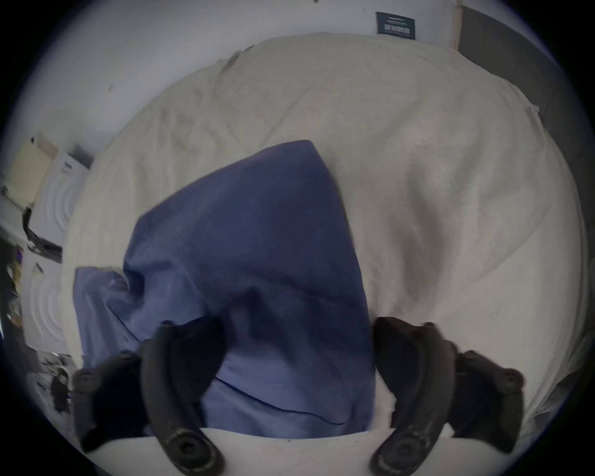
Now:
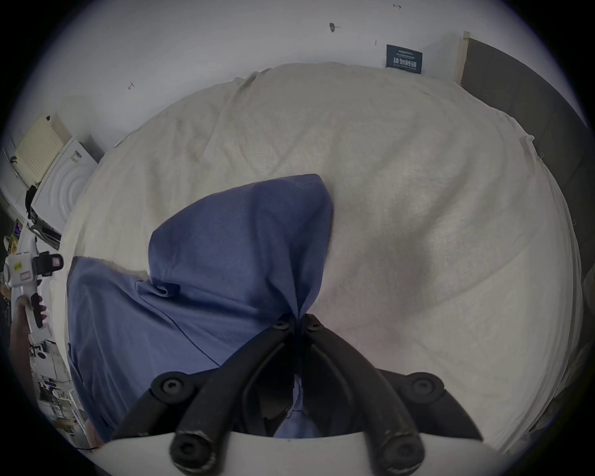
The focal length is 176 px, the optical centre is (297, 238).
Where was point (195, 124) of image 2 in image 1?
[179, 111]
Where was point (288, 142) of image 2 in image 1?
[281, 114]
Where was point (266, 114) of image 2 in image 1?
[253, 88]
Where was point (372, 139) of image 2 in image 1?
[377, 104]
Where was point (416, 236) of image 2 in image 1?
[439, 212]
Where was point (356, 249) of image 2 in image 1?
[373, 231]
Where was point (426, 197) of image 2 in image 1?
[444, 167]
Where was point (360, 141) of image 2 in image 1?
[363, 107]
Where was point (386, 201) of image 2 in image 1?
[402, 172]
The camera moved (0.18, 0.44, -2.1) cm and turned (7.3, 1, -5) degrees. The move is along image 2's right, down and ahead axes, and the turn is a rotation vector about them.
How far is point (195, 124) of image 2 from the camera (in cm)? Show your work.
In image 1: (179, 111)
Lens distortion: too large to triangulate
Depth ~ 27.7 cm
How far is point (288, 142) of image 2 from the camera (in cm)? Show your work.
In image 1: (281, 114)
Lens distortion: too large to triangulate
Depth ~ 18.6 cm
